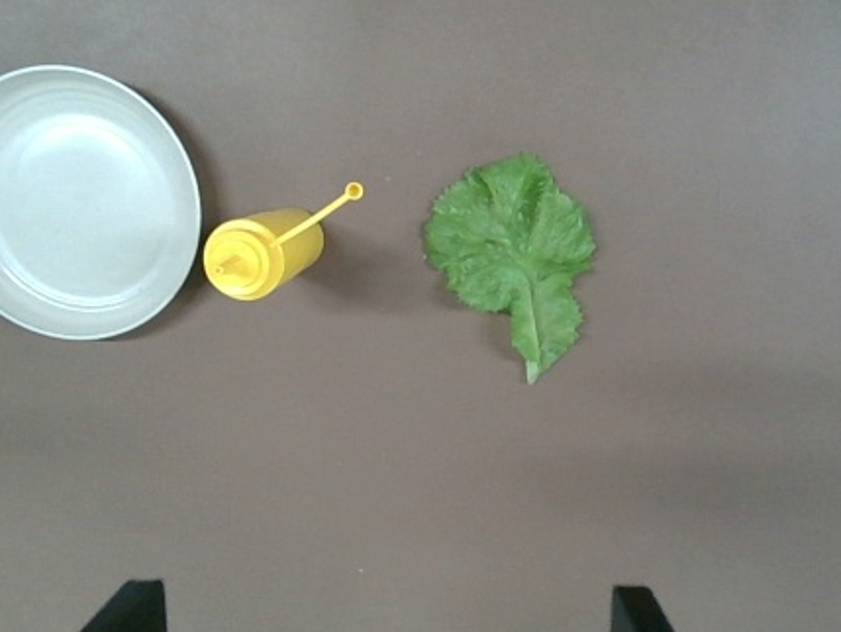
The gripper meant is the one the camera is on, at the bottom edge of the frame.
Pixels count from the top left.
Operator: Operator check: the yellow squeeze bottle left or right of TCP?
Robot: left
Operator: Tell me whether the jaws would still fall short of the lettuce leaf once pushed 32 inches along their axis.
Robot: No.
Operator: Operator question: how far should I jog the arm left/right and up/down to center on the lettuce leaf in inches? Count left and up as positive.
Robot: -2.6, 2.7
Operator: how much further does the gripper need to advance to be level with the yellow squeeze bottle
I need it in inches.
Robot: 11.0
